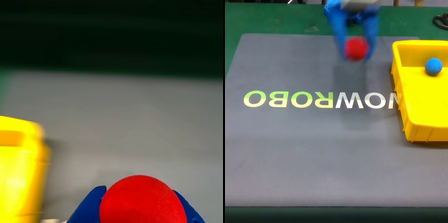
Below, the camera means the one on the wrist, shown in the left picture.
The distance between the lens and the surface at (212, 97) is 21.7 centimeters.
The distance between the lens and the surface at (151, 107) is 21.0 centimeters.
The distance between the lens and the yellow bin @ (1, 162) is 17.6 centimeters.
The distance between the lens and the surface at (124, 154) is 18.7 centimeters.
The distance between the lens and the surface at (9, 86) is 21.7 centimeters.
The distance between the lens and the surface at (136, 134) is 19.6 centimeters.
